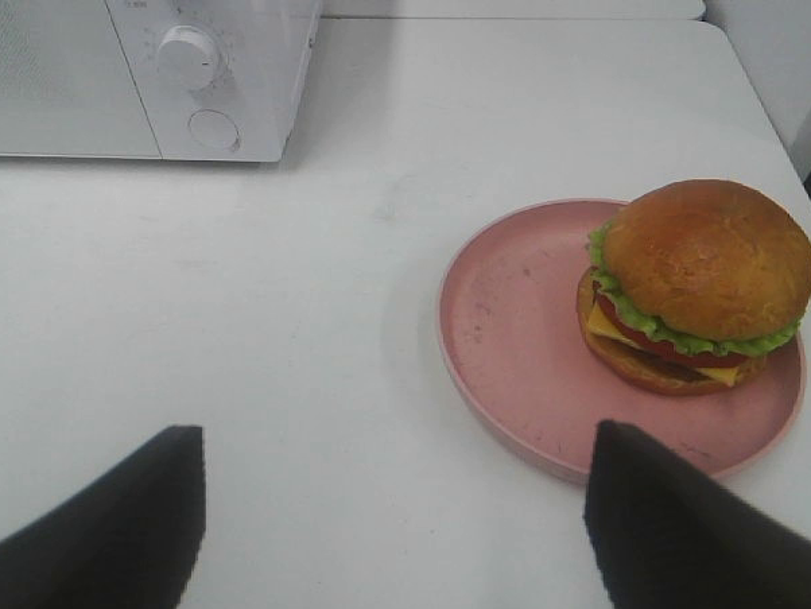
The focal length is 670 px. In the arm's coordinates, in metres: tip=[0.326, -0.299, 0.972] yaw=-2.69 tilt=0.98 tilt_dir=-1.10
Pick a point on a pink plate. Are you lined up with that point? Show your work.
Pink plate: pixel (520, 363)
Spot straight below the gripper: below the image
Gap right in the image ~ 0.077 m
Gap up in the image ~ 0.161 m
Image right, in the arm's axes = (cos(yaw), sin(yaw)) = (cos(-2.69), sin(-2.69)) = (-0.900, -0.436)
Image up, in the arm's axes = (-sin(yaw), cos(yaw)) = (0.436, -0.900)
Move = gap right * image right + gap up * image up = 0.077 * (-0.900, -0.436) + 0.161 * (0.436, -0.900) = (0.001, -0.178) m
New position = tip + move = (0.326, -0.299) + (0.001, -0.178) = (0.327, -0.477) m
Length of the move = sqrt(0.001**2 + (-0.178)**2) = 0.178 m
Lined up (within 0.02 m)? 0.178 >= 0.02, so no
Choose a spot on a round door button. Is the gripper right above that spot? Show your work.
Round door button: pixel (212, 128)
Spot straight below the gripper: below the image
Gap right in the image ~ -0.133 m
Gap up in the image ~ 0.347 m
Image right, in the arm's axes = (cos(yaw), sin(yaw)) = (cos(-2.69), sin(-2.69)) = (-0.900, -0.436)
Image up, in the arm's axes = (-sin(yaw), cos(yaw)) = (0.436, -0.900)
Move = gap right * image right + gap up * image up = -0.133 * (-0.900, -0.436) + 0.347 * (0.436, -0.900) = (0.271, -0.254) m
New position = tip + move = (0.326, -0.299) + (0.271, -0.254) = (0.597, -0.553) m
Length of the move = sqrt(0.271**2 + (-0.254)**2) = 0.371 m
Lined up (within 0.02 m)? 0.371 >= 0.02, so no
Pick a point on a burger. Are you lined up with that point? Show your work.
Burger: pixel (697, 283)
Spot straight below the gripper: below the image
Gap right in the image ~ 0.152 m
Gap up in the image ~ 0.157 m
Image right, in the arm's axes = (cos(yaw), sin(yaw)) = (cos(-2.69), sin(-2.69)) = (-0.900, -0.436)
Image up, in the arm's axes = (-sin(yaw), cos(yaw)) = (0.436, -0.900)
Move = gap right * image right + gap up * image up = 0.152 * (-0.900, -0.436) + 0.157 * (0.436, -0.900) = (-0.068, -0.208) m
New position = tip + move = (0.326, -0.299) + (-0.068, -0.208) = (0.258, -0.507) m
Length of the move = sqrt((-0.068)**2 + (-0.208)**2) = 0.219 m
Lined up (within 0.02 m)? 0.219 >= 0.02, so no
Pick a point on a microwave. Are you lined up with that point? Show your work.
Microwave: pixel (140, 80)
Spot straight below the gripper: below the image
Gap right in the image ~ -0.174 m
Gap up in the image ~ 0.352 m
Image right, in the arm's axes = (cos(yaw), sin(yaw)) = (cos(-2.69), sin(-2.69)) = (-0.900, -0.436)
Image up, in the arm's axes = (-sin(yaw), cos(yaw)) = (0.436, -0.900)
Move = gap right * image right + gap up * image up = -0.174 * (-0.900, -0.436) + 0.352 * (0.436, -0.900) = (0.310, -0.241) m
New position = tip + move = (0.326, -0.299) + (0.310, -0.241) = (0.636, -0.540) m
Length of the move = sqrt(0.310**2 + (-0.241)**2) = 0.393 m
Lined up (within 0.02 m)? 0.393 >= 0.02, so no
